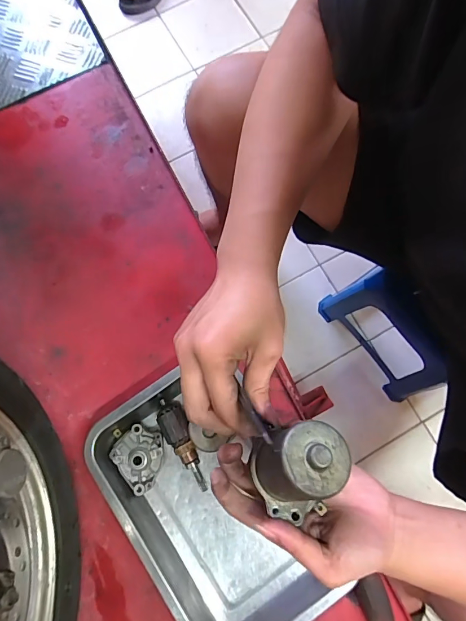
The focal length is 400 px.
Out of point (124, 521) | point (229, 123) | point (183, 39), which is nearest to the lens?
point (229, 123)

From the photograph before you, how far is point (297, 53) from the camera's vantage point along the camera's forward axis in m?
0.32

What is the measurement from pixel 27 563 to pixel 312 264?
2.395ft

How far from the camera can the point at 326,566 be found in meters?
0.29

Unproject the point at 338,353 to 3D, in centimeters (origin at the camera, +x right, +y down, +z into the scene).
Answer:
(22.9, 9.2, 85.5)

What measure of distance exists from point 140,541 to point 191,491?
0.08m

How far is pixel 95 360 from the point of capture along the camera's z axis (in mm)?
535

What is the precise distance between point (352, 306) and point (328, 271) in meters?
0.16

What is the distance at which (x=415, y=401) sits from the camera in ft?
2.74

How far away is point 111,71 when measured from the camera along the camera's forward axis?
60.6 cm

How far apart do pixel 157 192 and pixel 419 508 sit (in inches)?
19.73

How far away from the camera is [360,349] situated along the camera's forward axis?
0.85 m

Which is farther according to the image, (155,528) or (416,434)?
(416,434)

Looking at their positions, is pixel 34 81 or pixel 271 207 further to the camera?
pixel 34 81

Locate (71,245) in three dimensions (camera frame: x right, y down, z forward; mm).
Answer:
(-229, -92, 561)

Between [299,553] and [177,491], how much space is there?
0.25 m

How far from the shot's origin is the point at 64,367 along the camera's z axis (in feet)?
1.75

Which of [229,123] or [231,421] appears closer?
[231,421]

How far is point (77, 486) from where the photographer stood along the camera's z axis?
50.9cm

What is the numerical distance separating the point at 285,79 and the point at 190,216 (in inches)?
11.19

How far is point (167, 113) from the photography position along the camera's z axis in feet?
3.02

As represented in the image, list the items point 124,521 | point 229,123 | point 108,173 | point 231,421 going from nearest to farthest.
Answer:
point 231,421, point 229,123, point 124,521, point 108,173

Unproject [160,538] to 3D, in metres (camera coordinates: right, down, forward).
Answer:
(-0.087, 0.275, 0.476)
